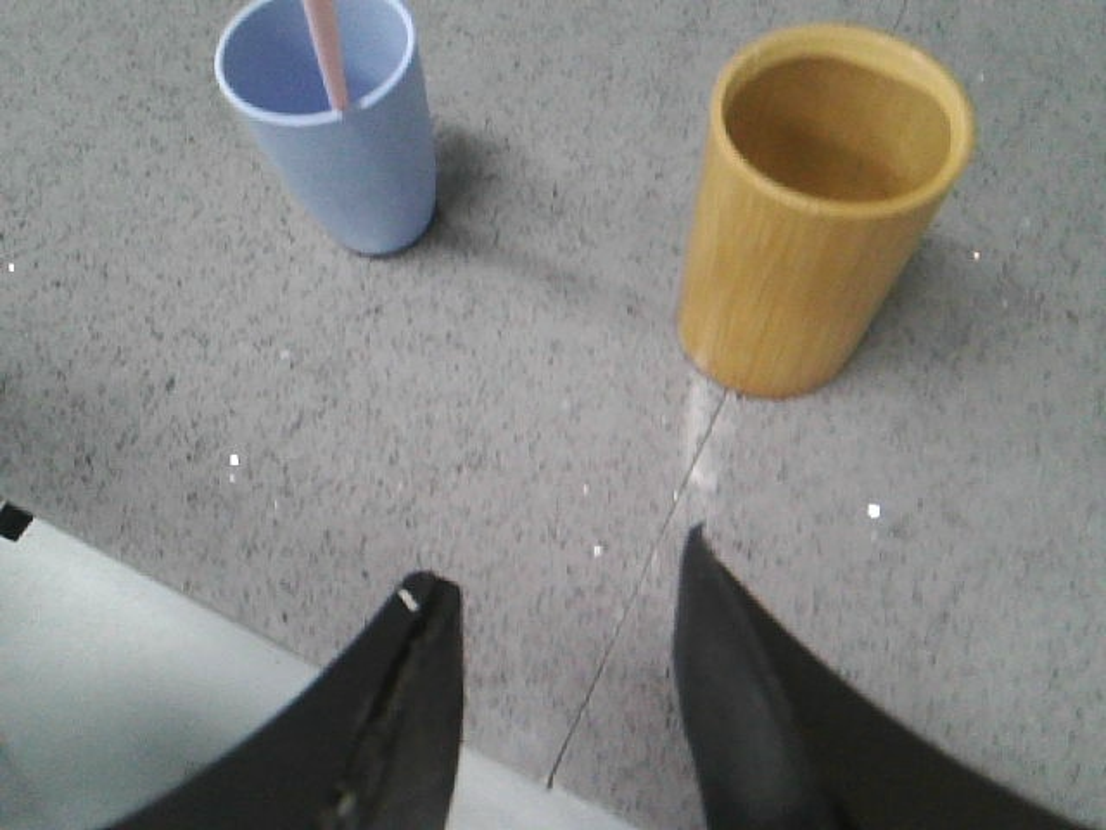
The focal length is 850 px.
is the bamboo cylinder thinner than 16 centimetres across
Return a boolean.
True
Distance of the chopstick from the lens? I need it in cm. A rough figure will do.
26 centimetres
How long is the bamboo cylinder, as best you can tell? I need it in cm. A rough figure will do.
14 centimetres
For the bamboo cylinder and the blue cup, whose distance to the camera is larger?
The blue cup
